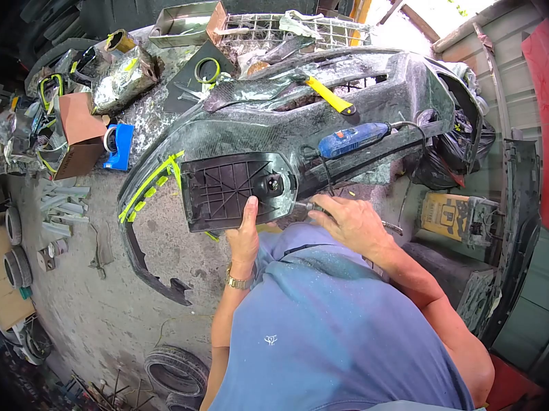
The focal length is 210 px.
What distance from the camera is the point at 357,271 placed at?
342 millimetres

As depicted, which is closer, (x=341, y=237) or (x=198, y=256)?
(x=341, y=237)

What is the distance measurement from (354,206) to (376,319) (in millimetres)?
174

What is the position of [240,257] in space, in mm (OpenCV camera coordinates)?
(-57, 87, 343)

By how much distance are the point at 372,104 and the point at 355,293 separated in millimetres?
426

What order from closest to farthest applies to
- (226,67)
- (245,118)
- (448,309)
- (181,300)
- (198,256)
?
(448,309) < (245,118) < (226,67) < (181,300) < (198,256)

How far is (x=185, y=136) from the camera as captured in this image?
45.4cm

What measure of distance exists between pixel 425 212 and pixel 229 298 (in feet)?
5.288

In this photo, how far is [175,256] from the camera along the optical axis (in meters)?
1.462

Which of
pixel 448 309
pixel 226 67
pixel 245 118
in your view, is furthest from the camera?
pixel 226 67

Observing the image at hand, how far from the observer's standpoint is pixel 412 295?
30.4 centimetres

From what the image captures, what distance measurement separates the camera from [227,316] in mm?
351

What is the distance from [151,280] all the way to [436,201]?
177.2cm

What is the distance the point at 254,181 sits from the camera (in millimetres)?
356

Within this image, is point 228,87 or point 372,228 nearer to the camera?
point 372,228

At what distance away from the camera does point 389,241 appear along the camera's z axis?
0.305 metres

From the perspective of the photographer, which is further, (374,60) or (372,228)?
(374,60)

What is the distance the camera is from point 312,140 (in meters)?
0.459

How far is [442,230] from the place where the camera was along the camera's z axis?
114.9cm

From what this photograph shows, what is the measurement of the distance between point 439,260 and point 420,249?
257 mm

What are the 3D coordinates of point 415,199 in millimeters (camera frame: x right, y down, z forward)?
(1184, -54, 1493)

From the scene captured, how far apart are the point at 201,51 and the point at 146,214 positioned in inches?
51.60

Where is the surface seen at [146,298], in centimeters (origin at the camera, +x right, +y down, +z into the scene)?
(-117.7, 85.3, 153.0)
